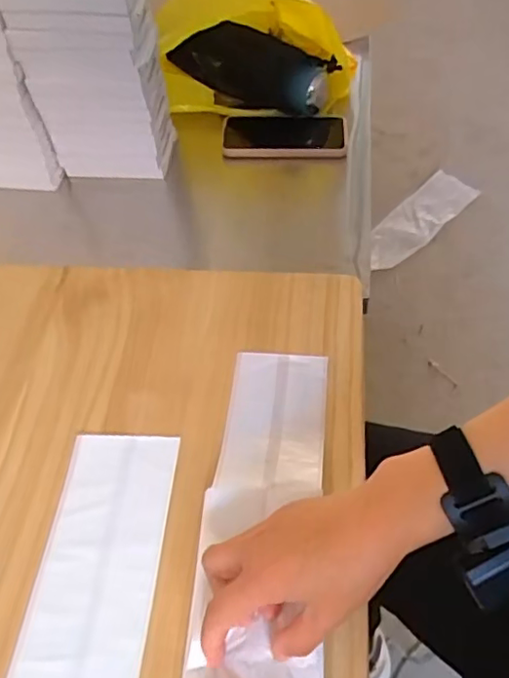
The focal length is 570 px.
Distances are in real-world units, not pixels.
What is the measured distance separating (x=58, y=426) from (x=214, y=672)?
0.226m

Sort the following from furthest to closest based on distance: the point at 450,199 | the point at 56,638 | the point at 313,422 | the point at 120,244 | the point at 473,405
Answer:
1. the point at 450,199
2. the point at 473,405
3. the point at 120,244
4. the point at 313,422
5. the point at 56,638

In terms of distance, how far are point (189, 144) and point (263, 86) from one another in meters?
0.135

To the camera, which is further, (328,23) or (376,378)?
(376,378)

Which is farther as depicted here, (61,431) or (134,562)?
(61,431)

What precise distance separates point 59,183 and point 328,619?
0.624 m

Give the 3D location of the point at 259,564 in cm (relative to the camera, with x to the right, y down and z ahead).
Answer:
(0.4, 12.9, 33.7)

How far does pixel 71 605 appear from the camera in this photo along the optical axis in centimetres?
40.0

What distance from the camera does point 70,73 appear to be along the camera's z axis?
2.017ft

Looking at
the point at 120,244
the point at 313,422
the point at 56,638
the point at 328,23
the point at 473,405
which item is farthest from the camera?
the point at 473,405

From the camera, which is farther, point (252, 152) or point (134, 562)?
point (252, 152)

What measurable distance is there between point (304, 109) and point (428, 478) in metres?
0.611

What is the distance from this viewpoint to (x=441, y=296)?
1216 mm

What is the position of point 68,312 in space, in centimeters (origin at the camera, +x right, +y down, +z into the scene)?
(-17.3, -2.6, 55.1)

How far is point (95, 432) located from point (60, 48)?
0.396 m

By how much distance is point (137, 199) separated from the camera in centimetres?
79.1

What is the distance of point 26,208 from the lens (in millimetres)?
773

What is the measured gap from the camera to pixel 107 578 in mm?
407

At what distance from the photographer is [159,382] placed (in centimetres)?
49.6

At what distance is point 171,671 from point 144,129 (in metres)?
0.549

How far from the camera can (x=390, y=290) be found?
122.7 cm

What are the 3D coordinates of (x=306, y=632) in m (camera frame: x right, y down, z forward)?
(0.031, 0.168, 0.336)

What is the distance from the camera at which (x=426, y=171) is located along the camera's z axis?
1.525m
